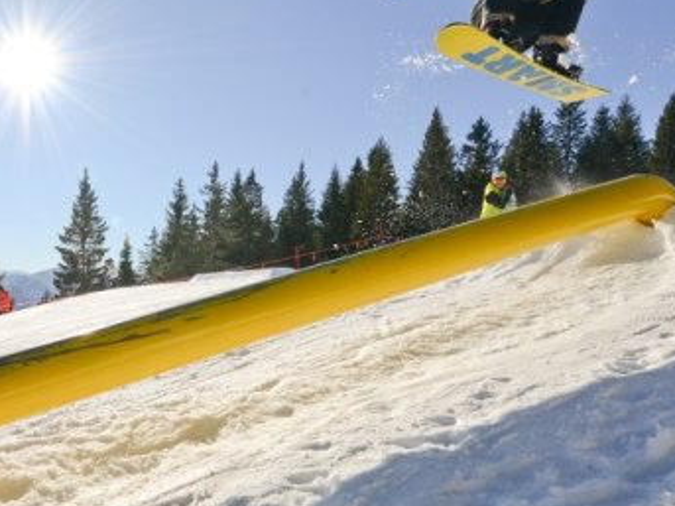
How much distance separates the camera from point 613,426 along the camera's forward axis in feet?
8.29

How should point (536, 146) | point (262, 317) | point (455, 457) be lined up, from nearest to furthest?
point (455, 457) → point (262, 317) → point (536, 146)

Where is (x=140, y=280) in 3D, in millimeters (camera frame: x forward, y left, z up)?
(53777, 16062, -2224)

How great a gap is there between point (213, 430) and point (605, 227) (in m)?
2.92

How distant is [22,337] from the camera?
10.3 m

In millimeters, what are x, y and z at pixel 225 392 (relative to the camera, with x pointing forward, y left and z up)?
(3906, 658, -821)

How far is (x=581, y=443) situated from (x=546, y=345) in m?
1.25

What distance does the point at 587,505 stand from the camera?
207 cm

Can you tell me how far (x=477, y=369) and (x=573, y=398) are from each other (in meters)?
0.67

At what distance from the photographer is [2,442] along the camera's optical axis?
132 inches

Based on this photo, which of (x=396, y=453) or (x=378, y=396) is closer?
(x=396, y=453)

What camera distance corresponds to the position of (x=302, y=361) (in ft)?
14.5

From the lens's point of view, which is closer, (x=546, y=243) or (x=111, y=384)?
(x=111, y=384)

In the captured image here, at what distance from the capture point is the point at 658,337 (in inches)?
134

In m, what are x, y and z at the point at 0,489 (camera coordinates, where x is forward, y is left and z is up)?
(2.72, 1.49, -1.06)

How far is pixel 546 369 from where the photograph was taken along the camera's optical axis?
10.6 feet

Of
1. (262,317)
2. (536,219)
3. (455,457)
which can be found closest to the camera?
(455,457)

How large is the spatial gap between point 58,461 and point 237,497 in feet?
4.07

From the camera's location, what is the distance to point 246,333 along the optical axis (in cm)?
287

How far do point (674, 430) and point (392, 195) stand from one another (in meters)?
48.4

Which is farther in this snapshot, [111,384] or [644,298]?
[644,298]

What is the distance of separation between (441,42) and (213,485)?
6372 millimetres

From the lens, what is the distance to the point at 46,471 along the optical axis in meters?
2.89
